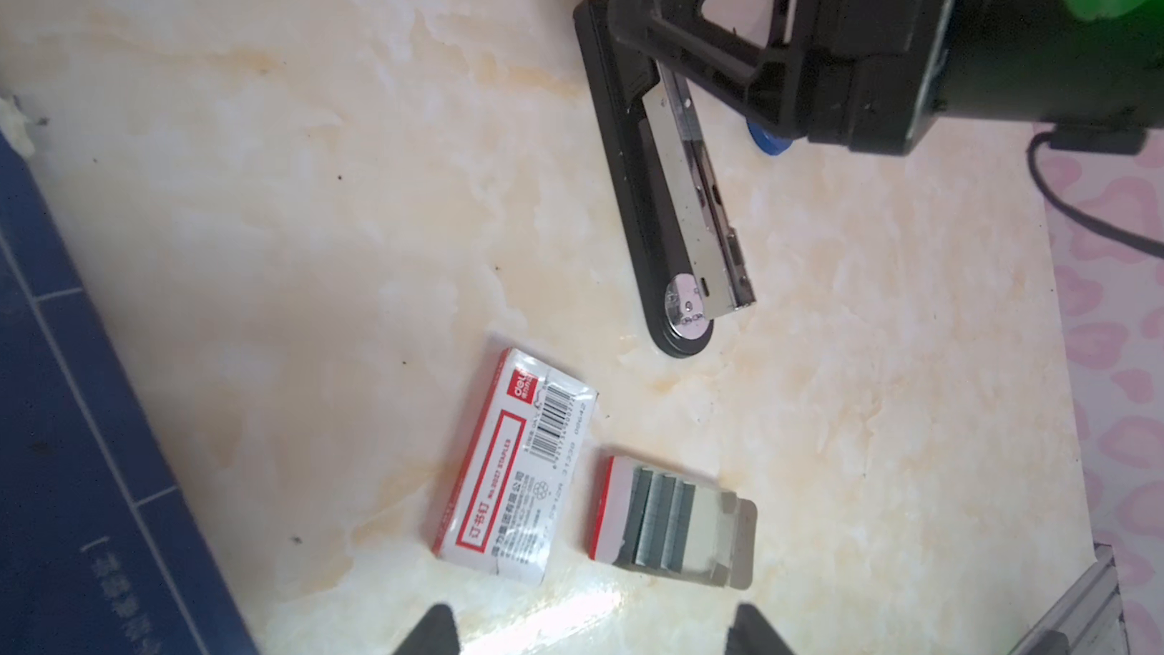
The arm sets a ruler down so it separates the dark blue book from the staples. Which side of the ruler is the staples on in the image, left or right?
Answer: Right.
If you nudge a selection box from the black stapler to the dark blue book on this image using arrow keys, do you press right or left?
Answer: Left.
